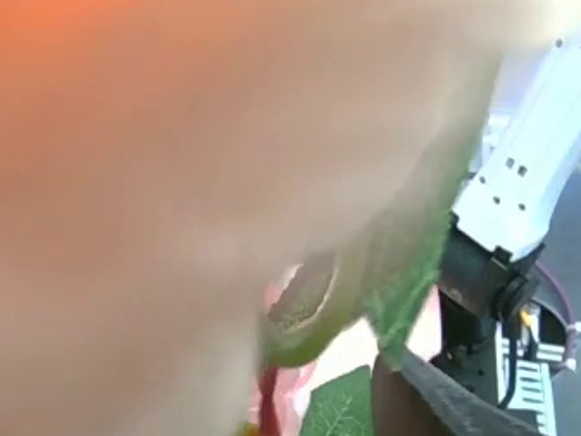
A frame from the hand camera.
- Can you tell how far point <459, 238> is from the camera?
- Roughly 23.5 in.
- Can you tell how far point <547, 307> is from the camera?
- Roughly 28.5 in.
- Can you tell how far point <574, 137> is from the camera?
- Roughly 20.8 in.
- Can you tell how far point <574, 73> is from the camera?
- Roughly 20.1 in.
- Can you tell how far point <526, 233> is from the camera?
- Roughly 22.3 in.
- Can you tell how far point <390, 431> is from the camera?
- Roughly 5.2 in.
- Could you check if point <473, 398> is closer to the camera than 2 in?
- Nope.
